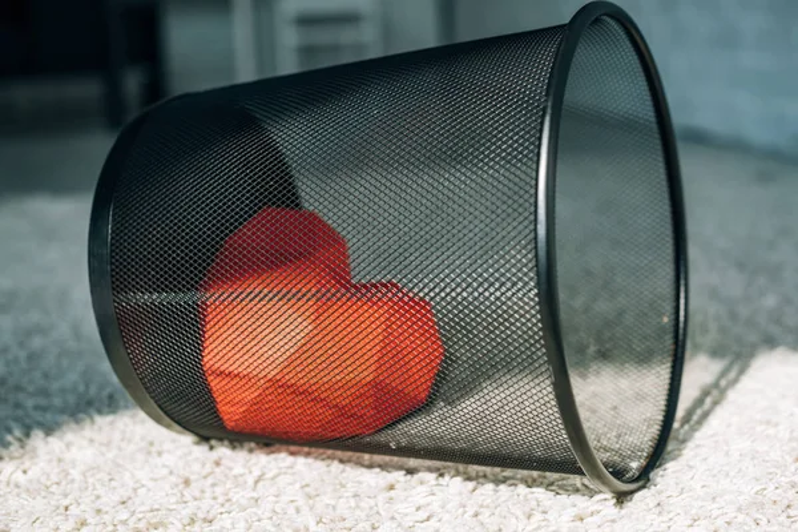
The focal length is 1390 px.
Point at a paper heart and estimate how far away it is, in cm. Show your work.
Location: (310, 337)
Endpoints: (214, 265), (414, 408)
Size in the image = √((414 - 214)² + (408 - 265)²) = 246 px
Real size ≈ 14.0 cm
Depth = focal length · real size / size in the image = 1390 · 14.0 / 246 = 79.1 cm
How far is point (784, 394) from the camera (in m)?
0.910
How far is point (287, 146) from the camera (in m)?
0.807
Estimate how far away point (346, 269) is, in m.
0.774
